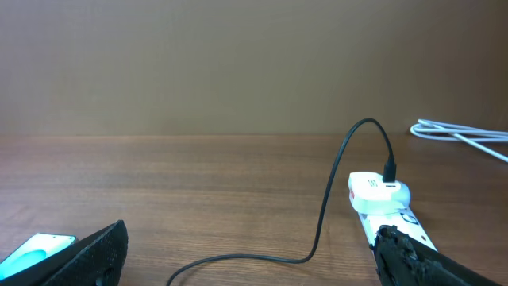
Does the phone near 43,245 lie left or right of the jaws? My answer: left.
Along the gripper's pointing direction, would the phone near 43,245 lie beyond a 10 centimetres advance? Yes
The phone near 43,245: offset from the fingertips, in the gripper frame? Move the gripper 27.3 centimetres to the left, 18.9 centimetres down and 17.3 centimetres forward.
